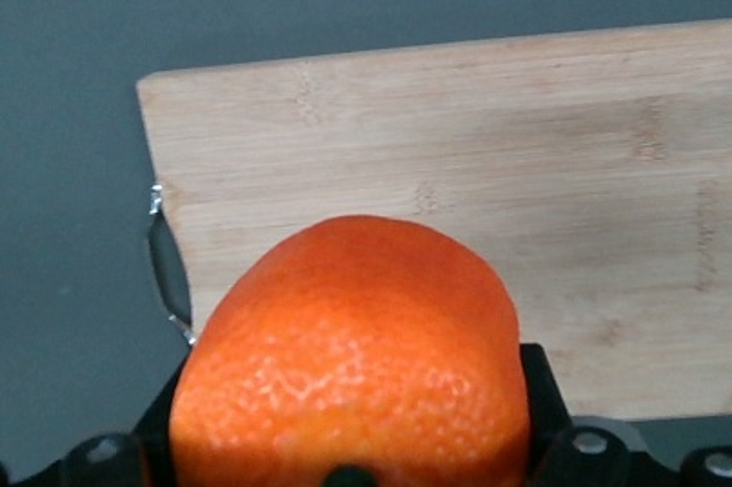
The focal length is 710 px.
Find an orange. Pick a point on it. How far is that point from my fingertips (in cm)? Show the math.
Where the fingertips would meet: at (368, 406), depth ≈ 16.4 cm
Orange: at (347, 427), depth ≈ 11.0 cm
Forward = object depth − fingertip depth = 11.0 − 16.4 = -5.4 cm
Right of the fingertips ≈ 0.0 cm
Down from the fingertips ≈ -1.7 cm
Distance = √(forward² + right² + down²) = √((-5.4)² + 0.0² + (-1.7)²) = 5.7 cm
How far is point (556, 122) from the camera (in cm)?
37.7
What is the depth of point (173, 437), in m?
0.118
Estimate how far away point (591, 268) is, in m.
0.402
